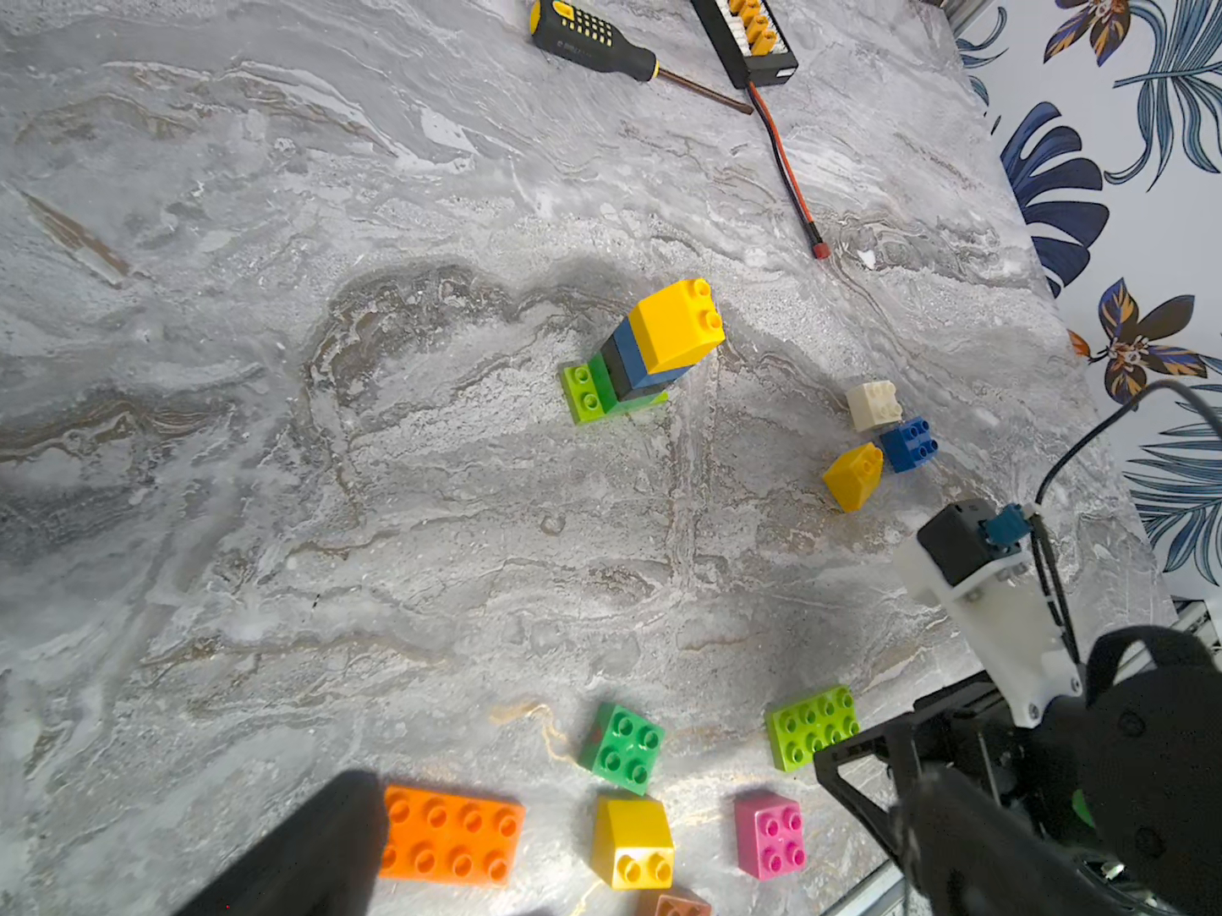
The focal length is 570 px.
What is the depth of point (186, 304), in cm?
26.3
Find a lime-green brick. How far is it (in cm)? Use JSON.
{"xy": [812, 724], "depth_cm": 34.9}
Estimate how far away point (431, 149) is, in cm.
33.6
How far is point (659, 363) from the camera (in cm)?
28.1
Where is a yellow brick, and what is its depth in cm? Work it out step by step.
Position in the image: (676, 322)
Endpoints: (637, 342), (717, 312)
Span in the image = √((717 - 637)² + (342 - 312)²) = 85 px
True span ≈ 4.1 cm
Distance = focal length · true span / span in the image = 570 · 4.1 / 85 = 27.5 cm
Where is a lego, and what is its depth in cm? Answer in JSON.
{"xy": [452, 836], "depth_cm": 25.3}
